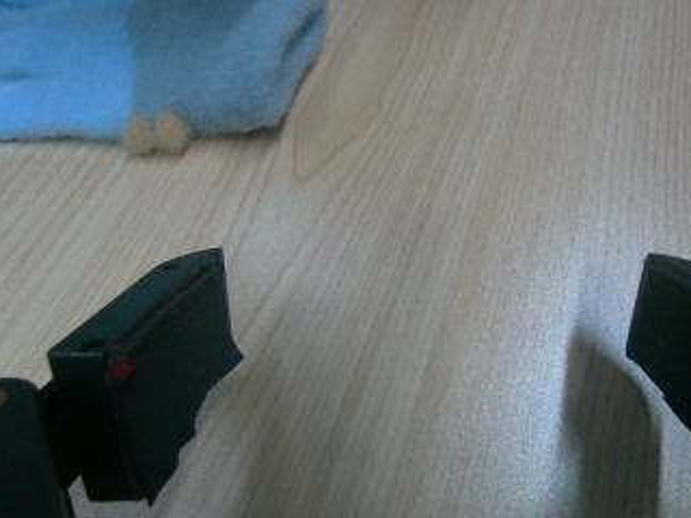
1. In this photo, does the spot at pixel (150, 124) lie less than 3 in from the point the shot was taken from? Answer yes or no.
no
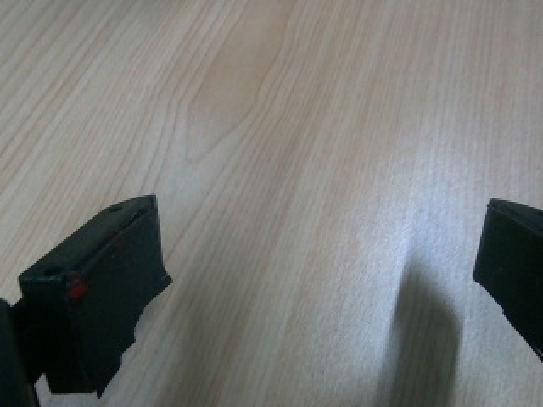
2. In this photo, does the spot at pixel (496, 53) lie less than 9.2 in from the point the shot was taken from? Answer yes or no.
yes
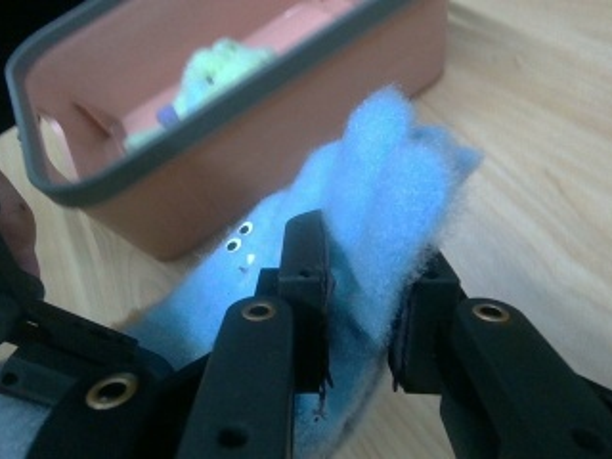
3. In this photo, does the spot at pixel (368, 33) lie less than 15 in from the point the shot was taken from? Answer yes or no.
yes
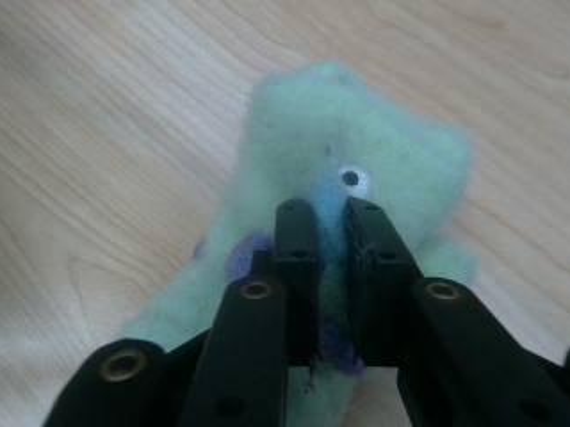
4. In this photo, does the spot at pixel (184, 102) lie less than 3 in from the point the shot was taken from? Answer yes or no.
no
